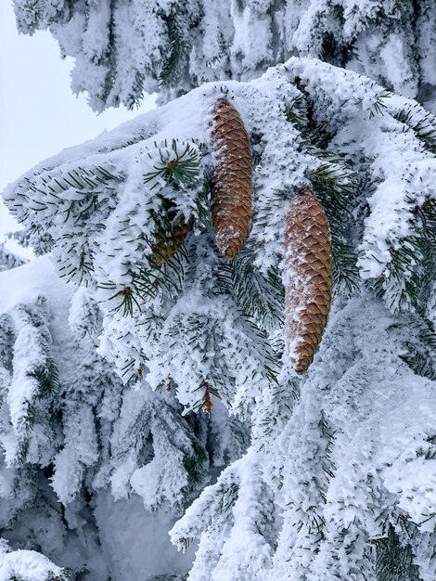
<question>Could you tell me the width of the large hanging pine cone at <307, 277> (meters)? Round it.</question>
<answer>about 0.03 m</answer>
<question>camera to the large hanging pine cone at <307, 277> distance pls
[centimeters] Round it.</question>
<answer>about 58 cm</answer>
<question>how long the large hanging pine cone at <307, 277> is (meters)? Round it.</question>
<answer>about 0.14 m</answer>
